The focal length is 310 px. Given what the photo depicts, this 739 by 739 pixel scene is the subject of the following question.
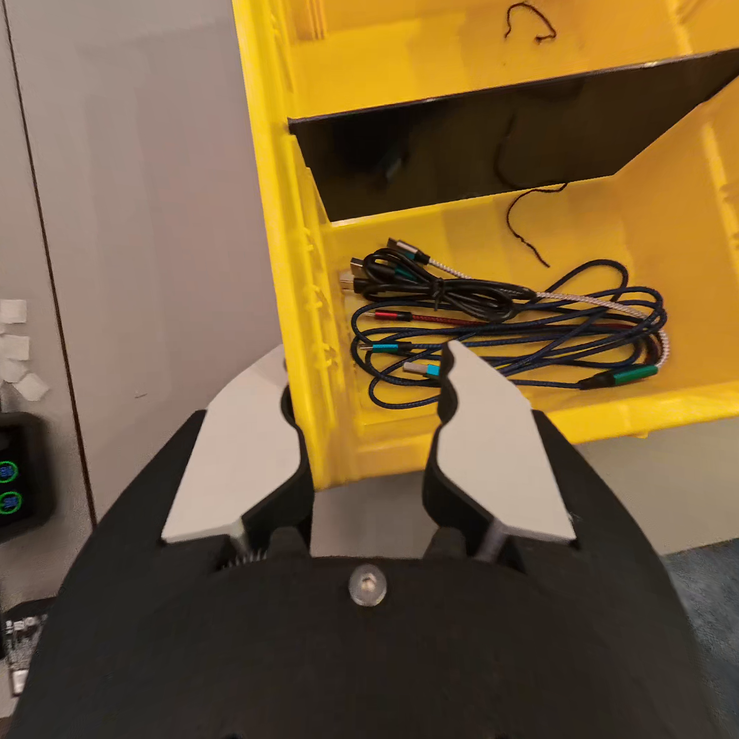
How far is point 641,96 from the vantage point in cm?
13.5

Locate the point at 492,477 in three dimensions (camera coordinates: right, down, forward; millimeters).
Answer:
(28, 24, 70)

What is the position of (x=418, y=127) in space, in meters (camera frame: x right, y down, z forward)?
(0.021, -0.102, 0.131)

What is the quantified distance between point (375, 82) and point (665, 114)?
16.3cm

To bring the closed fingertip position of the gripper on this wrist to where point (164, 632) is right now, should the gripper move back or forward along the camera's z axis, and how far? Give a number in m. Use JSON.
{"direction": "back", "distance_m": 0.099}

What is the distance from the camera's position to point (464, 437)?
8.0 centimetres

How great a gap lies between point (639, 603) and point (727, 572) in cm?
25.6

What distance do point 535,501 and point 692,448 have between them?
0.675ft

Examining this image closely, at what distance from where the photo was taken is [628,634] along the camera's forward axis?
0.047m

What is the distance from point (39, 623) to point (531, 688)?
0.959 ft

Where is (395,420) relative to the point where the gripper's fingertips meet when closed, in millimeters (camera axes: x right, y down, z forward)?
(16, 42, 45)

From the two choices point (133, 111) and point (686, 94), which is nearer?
point (686, 94)

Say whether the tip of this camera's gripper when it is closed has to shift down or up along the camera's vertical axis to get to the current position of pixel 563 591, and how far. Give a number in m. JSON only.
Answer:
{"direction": "down", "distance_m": 0.047}

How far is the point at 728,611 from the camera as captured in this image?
0.190m

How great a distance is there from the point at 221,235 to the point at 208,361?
0.083 meters

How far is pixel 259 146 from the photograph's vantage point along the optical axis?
97mm

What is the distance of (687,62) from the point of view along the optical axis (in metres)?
0.121

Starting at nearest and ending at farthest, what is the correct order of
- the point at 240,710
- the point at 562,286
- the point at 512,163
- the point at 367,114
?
the point at 240,710 < the point at 367,114 < the point at 512,163 < the point at 562,286

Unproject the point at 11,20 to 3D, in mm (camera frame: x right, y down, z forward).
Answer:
(-248, -242, 215)

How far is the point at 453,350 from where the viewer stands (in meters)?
0.115

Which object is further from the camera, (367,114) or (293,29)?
(293,29)

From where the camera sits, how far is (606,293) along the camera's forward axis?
0.181 m

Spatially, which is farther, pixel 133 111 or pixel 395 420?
pixel 133 111

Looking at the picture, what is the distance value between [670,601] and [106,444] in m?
0.258

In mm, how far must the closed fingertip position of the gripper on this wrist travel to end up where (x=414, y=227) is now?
101

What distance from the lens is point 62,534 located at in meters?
0.201

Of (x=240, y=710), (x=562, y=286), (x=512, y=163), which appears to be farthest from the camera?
(x=562, y=286)
